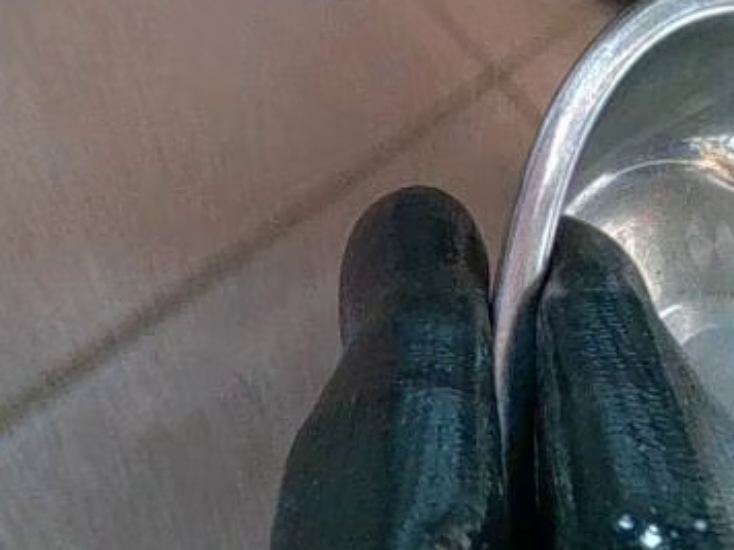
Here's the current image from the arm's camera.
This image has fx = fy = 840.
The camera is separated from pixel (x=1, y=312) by 11.8 centimetres.
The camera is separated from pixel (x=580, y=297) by 7.1 centimetres.
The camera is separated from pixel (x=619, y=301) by 7.1 centimetres.
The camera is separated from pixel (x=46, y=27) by 14.6 centimetres.
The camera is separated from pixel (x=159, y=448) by 12.1 centimetres.
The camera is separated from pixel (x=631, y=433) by 6.0 centimetres.
